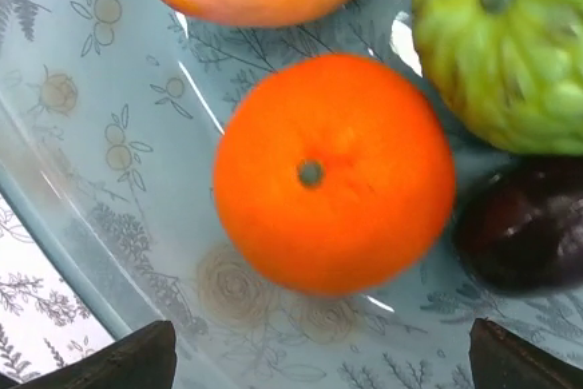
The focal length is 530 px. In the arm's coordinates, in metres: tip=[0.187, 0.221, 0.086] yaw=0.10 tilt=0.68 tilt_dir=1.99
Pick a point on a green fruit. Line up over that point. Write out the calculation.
Green fruit: at (556, 43)
Going straight down, the gripper lands at: (368, 273)
Offset right in the picture ~ 0.054 m
Offset up in the picture ~ 0.074 m
Picture right, in the arm's axes = (cos(yaw), sin(yaw)) = (cos(0.10), sin(0.10)) = (0.995, 0.100)
Picture up, in the arm's axes = (-sin(yaw), cos(yaw)) = (-0.100, 0.995)
Move = offset right * picture right + offset up * picture up = 0.054 * (0.995, 0.100) + 0.074 * (-0.100, 0.995) = (0.046, 0.079) m
New position = tip + move = (0.187, 0.221) + (0.046, 0.079) = (0.233, 0.300) m
Length of the move = sqrt(0.046**2 + 0.079**2) = 0.091 m
Lined up to begin with (within 0.02 m)? 0.091 >= 0.02, so no
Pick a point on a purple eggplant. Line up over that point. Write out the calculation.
Purple eggplant: at (554, 223)
Going straight down, the gripper lands at: (368, 273)
Offset right in the picture ~ 0.063 m
Offset up in the picture ~ 0.030 m
Picture right, in the arm's axes = (cos(yaw), sin(yaw)) = (cos(0.10), sin(0.10)) = (0.995, 0.100)
Picture up, in the arm's axes = (-sin(yaw), cos(yaw)) = (-0.100, 0.995)
Move = offset right * picture right + offset up * picture up = 0.063 * (0.995, 0.100) + 0.030 * (-0.100, 0.995) = (0.060, 0.036) m
New position = tip + move = (0.187, 0.221) + (0.060, 0.036) = (0.247, 0.257) m
Length of the move = sqrt(0.060**2 + 0.036**2) = 0.070 m
Lined up to begin with (within 0.02 m)? 0.070 >= 0.02, so no
